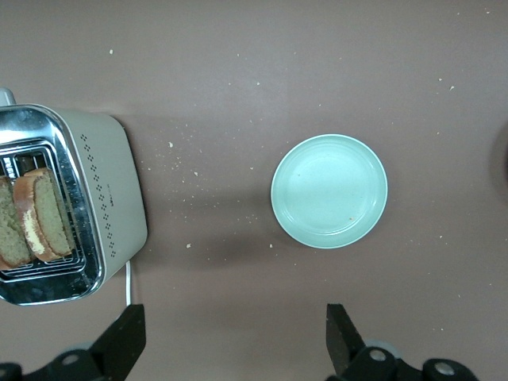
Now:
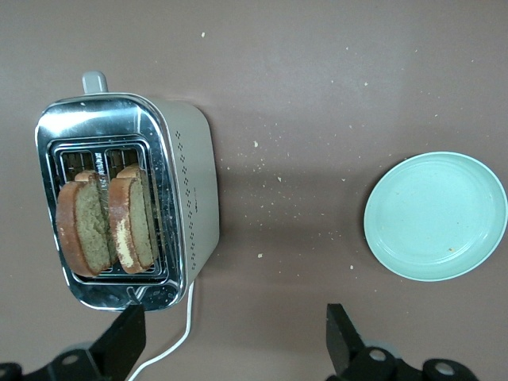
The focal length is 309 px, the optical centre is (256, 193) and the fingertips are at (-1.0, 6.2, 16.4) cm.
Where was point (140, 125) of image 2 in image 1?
[43, 130]
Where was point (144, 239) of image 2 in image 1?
[57, 230]
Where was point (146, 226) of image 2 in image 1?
[59, 219]
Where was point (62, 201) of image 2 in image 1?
out of view
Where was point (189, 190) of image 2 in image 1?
[101, 185]
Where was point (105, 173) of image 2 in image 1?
[15, 176]
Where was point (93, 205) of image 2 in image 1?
[5, 205]
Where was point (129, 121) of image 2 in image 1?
[32, 128]
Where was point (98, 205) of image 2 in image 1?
[11, 206]
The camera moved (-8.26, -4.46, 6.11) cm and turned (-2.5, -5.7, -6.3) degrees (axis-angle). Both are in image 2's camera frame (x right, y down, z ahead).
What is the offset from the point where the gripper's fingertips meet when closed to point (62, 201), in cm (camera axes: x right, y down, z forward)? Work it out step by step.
Same point in image 1: out of view, so can't triangulate
Depth by eye ≈ 28.6 cm
Right of the camera ≈ -18.2 cm
Down from the camera ≈ 0.7 cm
Offset = (right, down, depth) - fingertips = (-18.2, 0.7, 28.6) - (-1.0, 6.2, 16.4) = (-17.2, -5.5, 12.2) cm
Between the fingers? no
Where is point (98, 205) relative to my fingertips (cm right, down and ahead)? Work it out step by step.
Same point in image 1: (11, 206)
Lens distortion: small
Corrected for the turn = (11, 206) rotated by (2.5, 5.7, 6.3) degrees = (58, 169)
Shift in x = 58 - 98 = -40 px
Pixels from centre = 58 - 256 = -198 px
Depth = (focal length * move right - pixels from centre * move ahead) / shift = (309 * (-8.26) - (-198) * 6.11) / (-40) = (-2552.34 - (-1209.78)) / (-40) = -1342.56 / (-40) = 33.6 cm
Right of the camera ≈ -17.5 cm
Down from the camera ≈ 1.3 cm
Offset = (right, down, depth) - fingertips = (-17.5, 1.3, 33.6) - (-1.0, 6.2, 16.4) = (-16.5, -4.9, 17.2) cm
Between the fingers? no
